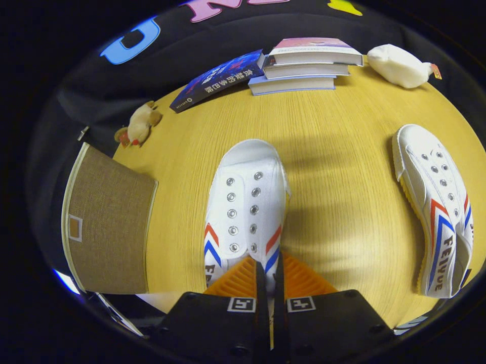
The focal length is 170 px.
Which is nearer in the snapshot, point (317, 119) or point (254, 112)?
point (317, 119)

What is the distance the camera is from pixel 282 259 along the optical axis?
0.12m

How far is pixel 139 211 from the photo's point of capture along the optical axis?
0.849 feet

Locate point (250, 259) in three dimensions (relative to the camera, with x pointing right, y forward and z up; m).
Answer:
(0.004, 0.125, -0.074)

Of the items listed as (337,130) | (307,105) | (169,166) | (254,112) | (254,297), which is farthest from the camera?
(169,166)

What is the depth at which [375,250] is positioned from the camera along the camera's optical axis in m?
0.11

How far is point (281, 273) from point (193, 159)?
24.9 centimetres

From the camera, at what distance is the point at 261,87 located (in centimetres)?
27.6

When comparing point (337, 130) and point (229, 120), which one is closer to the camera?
point (337, 130)

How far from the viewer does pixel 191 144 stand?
1.028 feet

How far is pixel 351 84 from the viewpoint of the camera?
0.717ft

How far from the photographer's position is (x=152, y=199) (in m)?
0.29

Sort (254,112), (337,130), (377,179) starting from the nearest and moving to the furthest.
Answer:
1. (377,179)
2. (337,130)
3. (254,112)

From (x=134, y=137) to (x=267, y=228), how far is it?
0.49 m

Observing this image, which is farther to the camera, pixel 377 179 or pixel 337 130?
pixel 337 130

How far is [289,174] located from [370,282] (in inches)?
6.89

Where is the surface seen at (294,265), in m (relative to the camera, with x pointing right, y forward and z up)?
(0.037, 0.110, -0.075)

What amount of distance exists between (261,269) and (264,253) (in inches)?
0.62

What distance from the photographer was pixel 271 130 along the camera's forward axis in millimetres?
241

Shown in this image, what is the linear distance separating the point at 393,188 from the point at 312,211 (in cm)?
10.2

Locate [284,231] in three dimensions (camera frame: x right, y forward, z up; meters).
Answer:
(0.043, 0.169, -0.062)

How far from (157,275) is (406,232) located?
372 millimetres

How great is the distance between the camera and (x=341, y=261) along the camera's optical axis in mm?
127
